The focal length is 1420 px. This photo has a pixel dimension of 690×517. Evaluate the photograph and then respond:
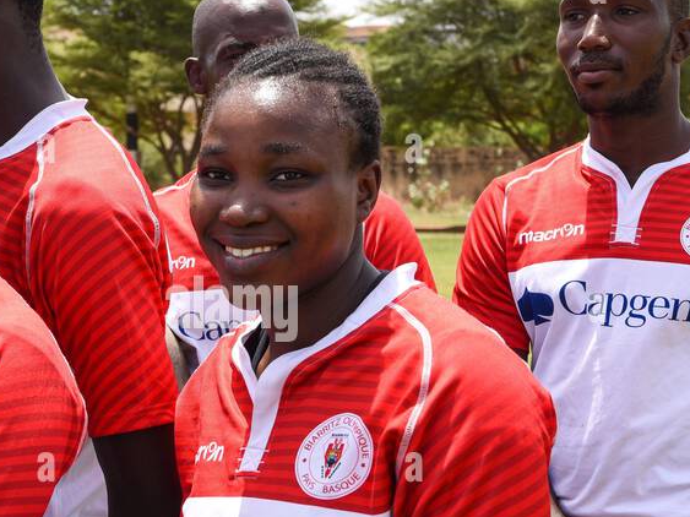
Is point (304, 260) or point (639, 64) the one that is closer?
point (304, 260)

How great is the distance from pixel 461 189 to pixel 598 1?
35.4m

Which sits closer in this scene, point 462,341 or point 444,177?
point 462,341

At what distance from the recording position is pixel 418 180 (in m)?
37.5

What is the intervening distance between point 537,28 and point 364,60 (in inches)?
182

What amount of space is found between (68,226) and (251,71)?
0.46 m

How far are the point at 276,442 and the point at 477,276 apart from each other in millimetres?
1374

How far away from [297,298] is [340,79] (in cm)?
37

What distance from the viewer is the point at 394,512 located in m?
2.05

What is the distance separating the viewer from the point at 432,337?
2.13 metres

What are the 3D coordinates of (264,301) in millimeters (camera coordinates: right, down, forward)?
(-131, 70, 2305)

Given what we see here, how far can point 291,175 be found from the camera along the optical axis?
2.25m

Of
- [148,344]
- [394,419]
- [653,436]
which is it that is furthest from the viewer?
[653,436]

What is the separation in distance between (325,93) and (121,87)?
32.6 m

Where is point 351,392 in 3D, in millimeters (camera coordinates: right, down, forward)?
(9, 201, 2127)

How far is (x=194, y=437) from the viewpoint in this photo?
2.37 metres

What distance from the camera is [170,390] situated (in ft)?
8.39

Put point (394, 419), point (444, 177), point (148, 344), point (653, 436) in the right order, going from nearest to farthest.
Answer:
1. point (394, 419)
2. point (148, 344)
3. point (653, 436)
4. point (444, 177)

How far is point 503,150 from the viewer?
3964 centimetres

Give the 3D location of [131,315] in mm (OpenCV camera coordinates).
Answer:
(-379, 101, 2514)

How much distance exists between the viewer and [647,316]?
312 centimetres

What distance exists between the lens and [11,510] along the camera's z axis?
193cm
